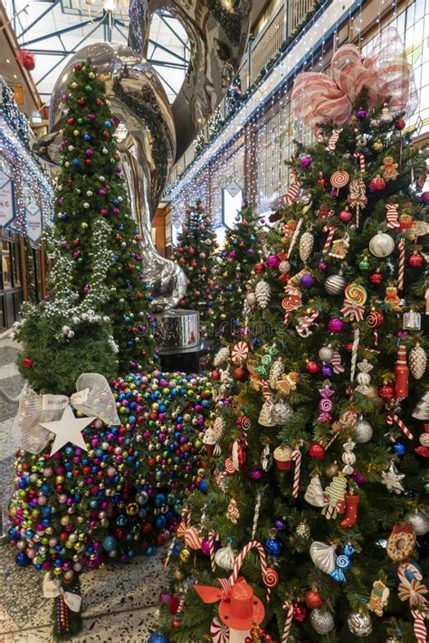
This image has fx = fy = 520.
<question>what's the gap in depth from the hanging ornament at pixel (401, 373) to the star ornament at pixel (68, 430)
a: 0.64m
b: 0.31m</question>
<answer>a: 0.64m</answer>
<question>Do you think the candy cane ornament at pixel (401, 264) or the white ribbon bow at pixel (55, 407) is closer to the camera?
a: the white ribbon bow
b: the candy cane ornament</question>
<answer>b: the candy cane ornament</answer>
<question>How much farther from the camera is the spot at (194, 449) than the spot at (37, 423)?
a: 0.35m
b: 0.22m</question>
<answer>a: 0.35m</answer>
